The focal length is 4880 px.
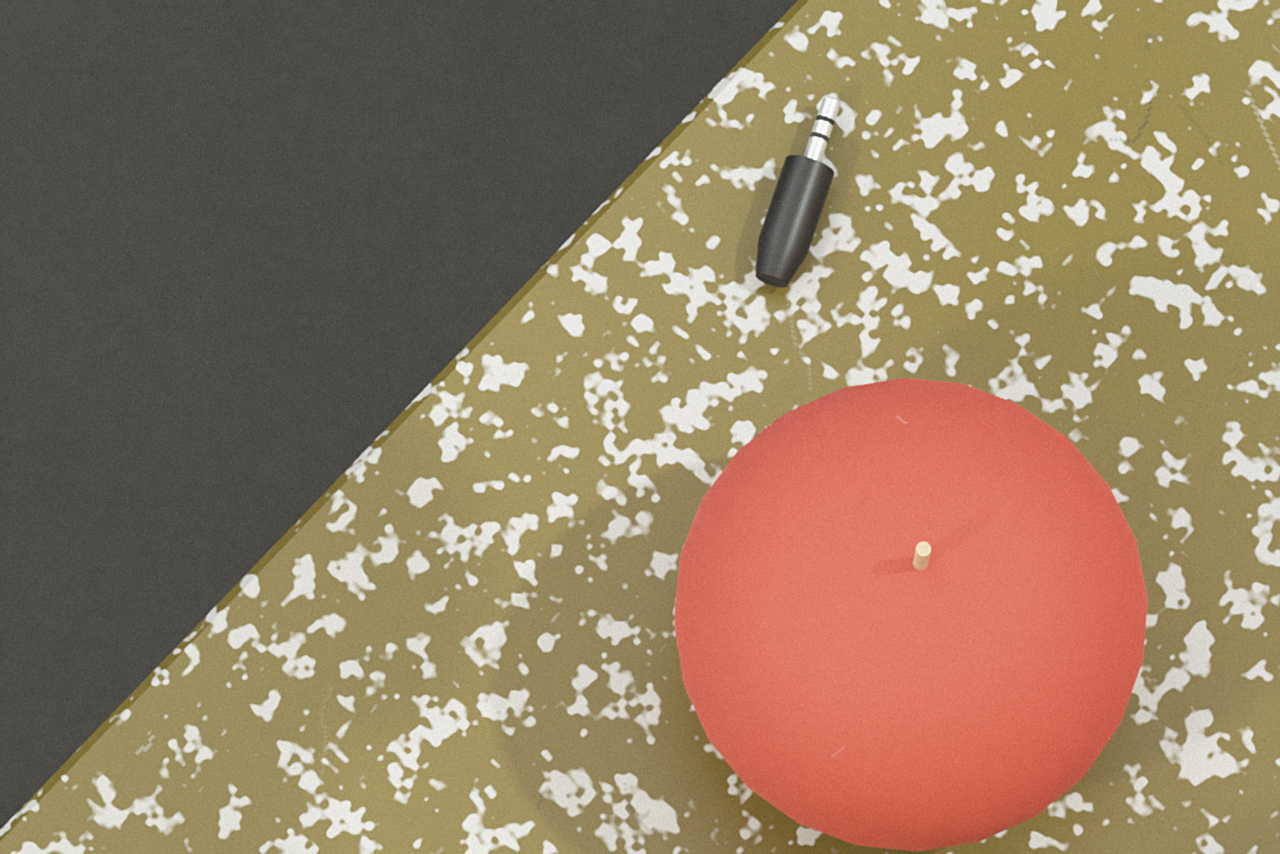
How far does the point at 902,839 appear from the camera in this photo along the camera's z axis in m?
0.847

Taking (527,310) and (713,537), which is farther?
(527,310)

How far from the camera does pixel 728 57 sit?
189.1 cm

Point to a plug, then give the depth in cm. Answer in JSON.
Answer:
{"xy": [796, 205], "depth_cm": 91.2}

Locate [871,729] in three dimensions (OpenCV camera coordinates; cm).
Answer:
(3.9, 5.1, 82.6)

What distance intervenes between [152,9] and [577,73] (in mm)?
168

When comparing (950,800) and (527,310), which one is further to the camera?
(527,310)

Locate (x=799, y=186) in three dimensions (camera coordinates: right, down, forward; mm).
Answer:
(30, -45, 913)

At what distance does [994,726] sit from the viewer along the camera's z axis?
0.827 metres

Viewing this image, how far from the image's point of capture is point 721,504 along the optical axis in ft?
2.782

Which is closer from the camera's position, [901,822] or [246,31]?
[901,822]

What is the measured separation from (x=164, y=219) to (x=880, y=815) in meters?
1.071

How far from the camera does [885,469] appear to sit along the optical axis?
0.832m

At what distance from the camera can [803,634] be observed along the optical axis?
2.714 feet

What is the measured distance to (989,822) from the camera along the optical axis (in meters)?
0.845

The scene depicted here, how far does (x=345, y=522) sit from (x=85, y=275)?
3.212 ft

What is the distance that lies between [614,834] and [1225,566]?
0.124 metres

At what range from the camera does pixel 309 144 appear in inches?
74.14
